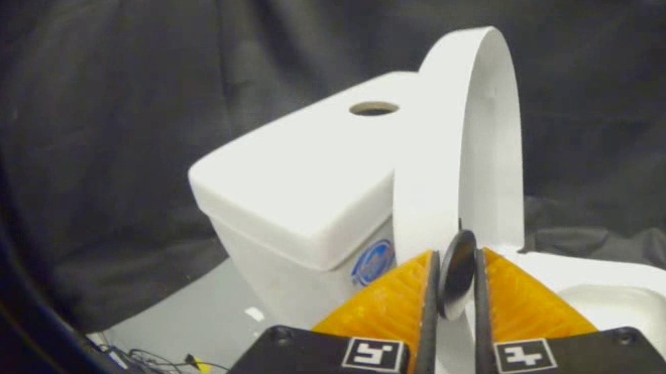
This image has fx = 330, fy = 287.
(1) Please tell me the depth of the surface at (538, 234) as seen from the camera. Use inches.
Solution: It's about 40.5in away.
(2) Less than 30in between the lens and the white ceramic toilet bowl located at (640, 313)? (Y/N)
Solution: Y
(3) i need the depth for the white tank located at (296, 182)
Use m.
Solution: It's roughly 0.203m from the lens.
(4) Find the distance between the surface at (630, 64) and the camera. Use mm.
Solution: I'd estimate 509mm.
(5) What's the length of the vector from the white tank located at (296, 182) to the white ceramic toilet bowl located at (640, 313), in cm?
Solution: Around 63.8cm.
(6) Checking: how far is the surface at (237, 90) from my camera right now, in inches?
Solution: I'd say 43.0in.
